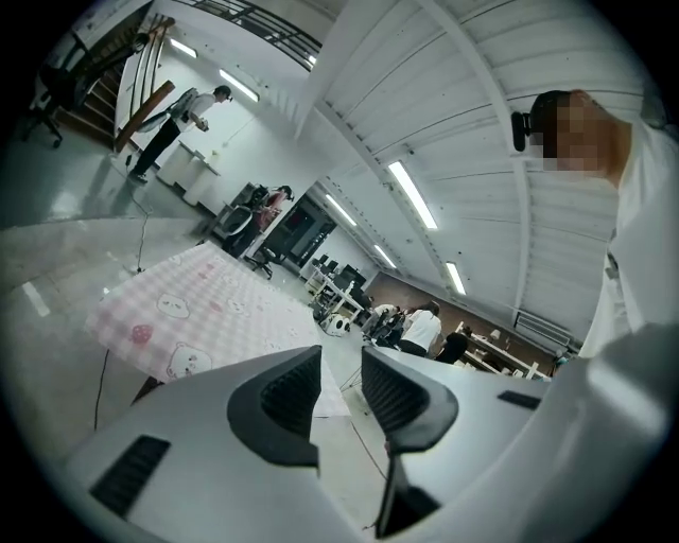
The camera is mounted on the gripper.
Of the point at (x=417, y=181) and the tablecloth at (x=202, y=308), the shallower in depth is the tablecloth at (x=202, y=308).
The point at (x=457, y=252) has a depth from the camera of 9 feet.
Of the point at (x=280, y=237) and the point at (x=343, y=207), nearest the camera position is the point at (x=280, y=237).
A string stretched from the tablecloth at (x=202, y=308) to the point at (x=457, y=252) would measure 12 feet.
The distance from the camera to the point at (x=327, y=162) is 11 feet.
